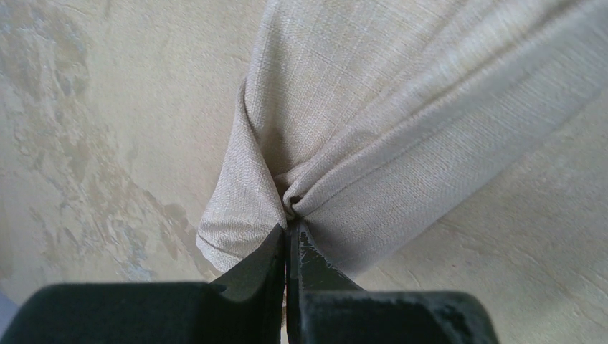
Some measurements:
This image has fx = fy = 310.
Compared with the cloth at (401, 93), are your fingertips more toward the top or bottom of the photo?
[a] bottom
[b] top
a
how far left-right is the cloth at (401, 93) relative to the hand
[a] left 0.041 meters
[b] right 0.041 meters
b
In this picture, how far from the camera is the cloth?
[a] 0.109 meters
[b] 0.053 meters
a
